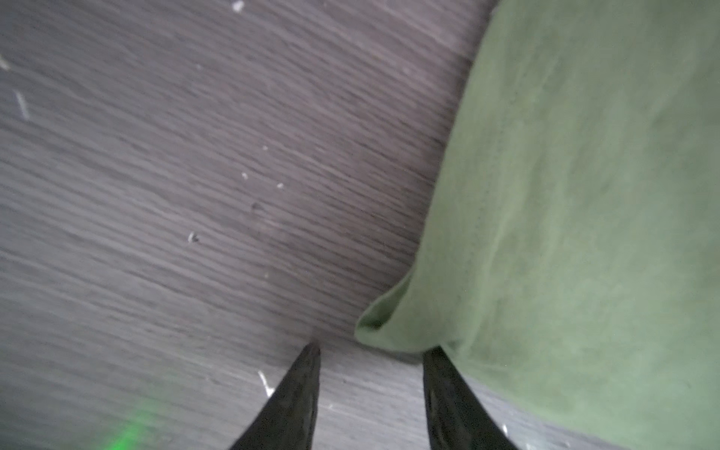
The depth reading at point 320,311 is 4 inches.
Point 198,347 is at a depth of 4 inches.
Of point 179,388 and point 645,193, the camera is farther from point 179,388.
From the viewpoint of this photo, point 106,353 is 4 inches away.
